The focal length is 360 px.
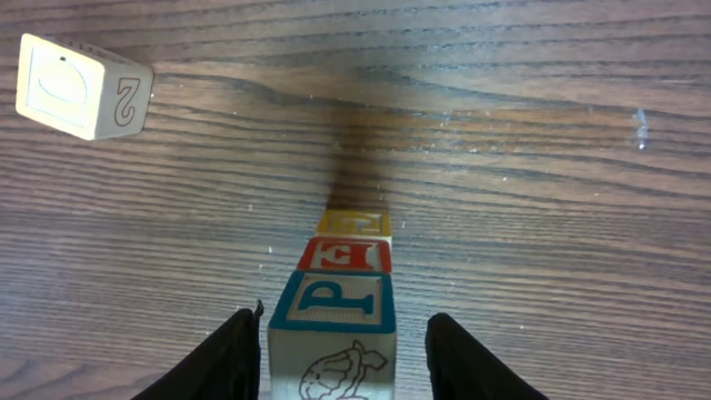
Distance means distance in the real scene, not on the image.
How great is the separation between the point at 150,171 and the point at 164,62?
5.0 centimetres

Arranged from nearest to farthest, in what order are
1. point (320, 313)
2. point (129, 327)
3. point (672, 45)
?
1. point (320, 313)
2. point (672, 45)
3. point (129, 327)

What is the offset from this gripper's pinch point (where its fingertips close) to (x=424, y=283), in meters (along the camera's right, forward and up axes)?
(0.035, 0.080, -0.007)

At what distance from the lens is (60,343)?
20.0 centimetres

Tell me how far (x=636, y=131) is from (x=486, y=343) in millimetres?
118

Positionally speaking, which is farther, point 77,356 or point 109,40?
point 77,356

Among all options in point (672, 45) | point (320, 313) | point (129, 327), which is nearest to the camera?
point (320, 313)

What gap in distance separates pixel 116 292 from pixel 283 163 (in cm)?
11.6

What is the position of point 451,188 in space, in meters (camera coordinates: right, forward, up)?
(0.044, 0.161, 0.004)

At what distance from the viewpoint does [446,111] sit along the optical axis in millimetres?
152

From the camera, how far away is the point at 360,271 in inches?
4.31

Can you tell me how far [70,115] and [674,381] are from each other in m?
0.298

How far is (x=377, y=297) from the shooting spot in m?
0.095

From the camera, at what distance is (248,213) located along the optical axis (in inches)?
6.73

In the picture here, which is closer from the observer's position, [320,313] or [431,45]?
[320,313]

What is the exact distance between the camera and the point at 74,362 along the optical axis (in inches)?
7.97

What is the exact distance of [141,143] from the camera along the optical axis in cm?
16.5

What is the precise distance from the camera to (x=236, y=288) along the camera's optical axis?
0.598ft

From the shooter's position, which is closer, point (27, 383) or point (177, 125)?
point (177, 125)

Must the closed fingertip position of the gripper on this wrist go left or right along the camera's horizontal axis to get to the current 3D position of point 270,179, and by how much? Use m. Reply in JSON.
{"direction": "left", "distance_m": 0.037}

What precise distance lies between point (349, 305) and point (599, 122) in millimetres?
133

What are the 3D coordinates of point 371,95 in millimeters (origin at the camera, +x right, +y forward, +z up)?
(8, 152, 44)

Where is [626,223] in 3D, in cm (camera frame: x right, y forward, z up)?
(12.3, 16.0, -1.1)

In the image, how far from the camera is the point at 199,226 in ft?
0.571

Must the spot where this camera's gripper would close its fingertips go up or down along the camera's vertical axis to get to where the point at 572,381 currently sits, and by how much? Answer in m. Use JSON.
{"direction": "down", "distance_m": 0.060}

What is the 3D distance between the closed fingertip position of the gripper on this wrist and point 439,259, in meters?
0.087

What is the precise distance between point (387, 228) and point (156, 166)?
0.364 ft
